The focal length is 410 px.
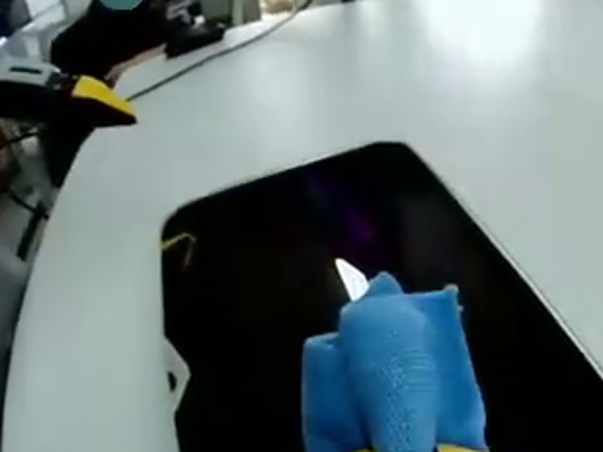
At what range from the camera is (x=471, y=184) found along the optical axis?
218mm

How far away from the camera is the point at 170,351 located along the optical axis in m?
0.174

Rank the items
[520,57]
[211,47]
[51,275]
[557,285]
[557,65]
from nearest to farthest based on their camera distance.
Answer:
[557,285] → [51,275] → [557,65] → [520,57] → [211,47]

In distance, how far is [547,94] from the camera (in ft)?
0.944

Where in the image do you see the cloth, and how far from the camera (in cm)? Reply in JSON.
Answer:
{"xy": [391, 386], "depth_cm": 11.0}

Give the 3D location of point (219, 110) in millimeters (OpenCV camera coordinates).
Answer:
(-79, -107, 370)

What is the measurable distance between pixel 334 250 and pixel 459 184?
0.084 meters

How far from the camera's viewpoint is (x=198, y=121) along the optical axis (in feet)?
1.183

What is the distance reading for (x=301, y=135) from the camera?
11.67 inches

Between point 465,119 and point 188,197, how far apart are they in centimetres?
19.9

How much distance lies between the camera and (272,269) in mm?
196

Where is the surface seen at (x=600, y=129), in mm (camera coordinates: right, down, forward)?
(212, -78, 239)

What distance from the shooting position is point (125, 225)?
0.266 meters

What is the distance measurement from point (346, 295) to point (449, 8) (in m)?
0.546

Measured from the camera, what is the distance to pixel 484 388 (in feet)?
0.419

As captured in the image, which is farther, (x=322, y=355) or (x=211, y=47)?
(x=211, y=47)

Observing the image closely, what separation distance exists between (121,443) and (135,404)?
0.019 m

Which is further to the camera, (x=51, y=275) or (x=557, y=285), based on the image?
(x=51, y=275)

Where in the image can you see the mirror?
(268, 299)
